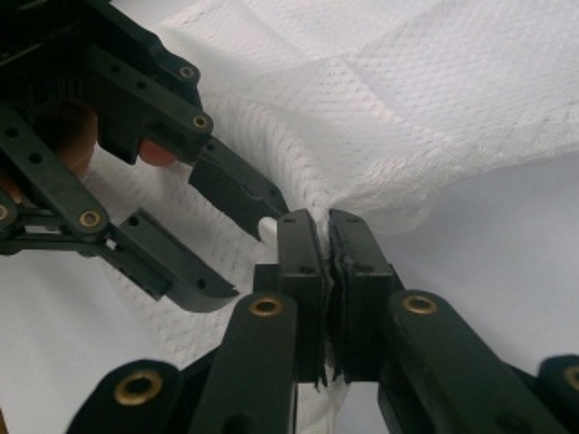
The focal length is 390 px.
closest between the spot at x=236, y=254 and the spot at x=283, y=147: the spot at x=283, y=147
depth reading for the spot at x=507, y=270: 0.155 m
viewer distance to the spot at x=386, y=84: 0.209 m
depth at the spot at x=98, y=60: 0.139 m
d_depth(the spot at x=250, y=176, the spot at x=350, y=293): 0.067 m
